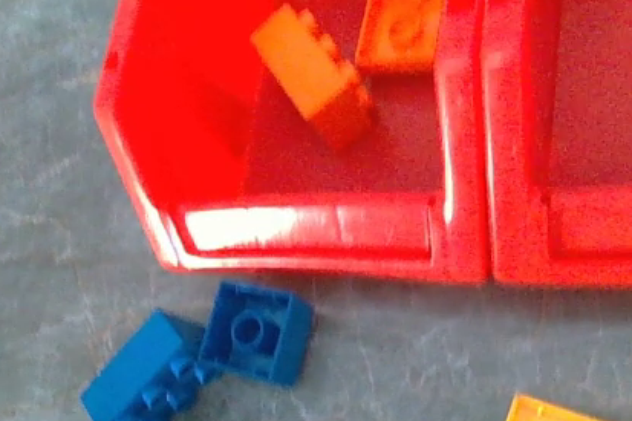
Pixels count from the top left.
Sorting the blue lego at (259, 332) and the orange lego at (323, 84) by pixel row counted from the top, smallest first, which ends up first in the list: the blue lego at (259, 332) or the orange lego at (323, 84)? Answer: the orange lego
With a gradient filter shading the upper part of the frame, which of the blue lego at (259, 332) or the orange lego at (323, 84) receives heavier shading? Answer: the orange lego
